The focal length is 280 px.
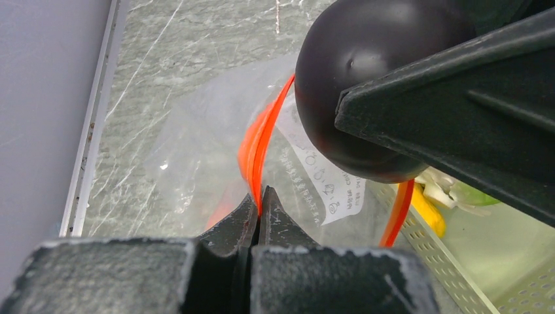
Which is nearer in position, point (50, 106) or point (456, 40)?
point (456, 40)

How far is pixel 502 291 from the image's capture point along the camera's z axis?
1.034ft

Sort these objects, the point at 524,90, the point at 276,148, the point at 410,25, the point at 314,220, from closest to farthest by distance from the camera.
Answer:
the point at 524,90 → the point at 410,25 → the point at 314,220 → the point at 276,148

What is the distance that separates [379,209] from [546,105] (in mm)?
307

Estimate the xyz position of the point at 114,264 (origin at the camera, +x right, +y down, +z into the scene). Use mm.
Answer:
(-19, 12, 32)

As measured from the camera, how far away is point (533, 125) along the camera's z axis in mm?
72

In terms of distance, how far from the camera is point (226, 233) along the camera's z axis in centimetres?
8.4

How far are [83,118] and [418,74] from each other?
0.53 metres

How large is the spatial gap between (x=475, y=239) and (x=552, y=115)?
33.6 cm

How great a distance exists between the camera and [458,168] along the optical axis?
0.08m

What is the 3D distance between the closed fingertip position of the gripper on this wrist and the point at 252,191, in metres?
0.02

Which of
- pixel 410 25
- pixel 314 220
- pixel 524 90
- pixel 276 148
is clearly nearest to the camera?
pixel 524 90

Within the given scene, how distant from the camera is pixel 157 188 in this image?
1.273 ft

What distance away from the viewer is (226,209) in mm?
372

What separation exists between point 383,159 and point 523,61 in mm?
55

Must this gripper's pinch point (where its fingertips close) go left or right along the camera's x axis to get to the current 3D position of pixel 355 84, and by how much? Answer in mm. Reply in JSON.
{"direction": "right", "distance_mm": 34}

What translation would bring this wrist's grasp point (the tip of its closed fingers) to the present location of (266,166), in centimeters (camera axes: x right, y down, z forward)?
(-0.9, -0.7, 24.2)

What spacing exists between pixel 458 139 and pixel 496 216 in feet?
1.15

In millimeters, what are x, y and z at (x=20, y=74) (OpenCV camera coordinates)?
(-339, -111, 369)

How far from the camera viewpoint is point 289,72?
1.465 feet

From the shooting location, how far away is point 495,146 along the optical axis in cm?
7.9

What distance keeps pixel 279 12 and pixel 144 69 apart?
0.25 meters

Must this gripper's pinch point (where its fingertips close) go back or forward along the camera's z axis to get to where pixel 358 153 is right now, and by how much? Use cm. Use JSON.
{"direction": "back", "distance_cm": 3.5}

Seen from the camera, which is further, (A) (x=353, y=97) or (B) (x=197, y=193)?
(B) (x=197, y=193)

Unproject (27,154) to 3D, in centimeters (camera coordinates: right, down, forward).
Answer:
(-33.1, -0.6, 37.0)

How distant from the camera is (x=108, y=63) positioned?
48.6 centimetres

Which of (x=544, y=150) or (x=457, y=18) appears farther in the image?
(x=457, y=18)
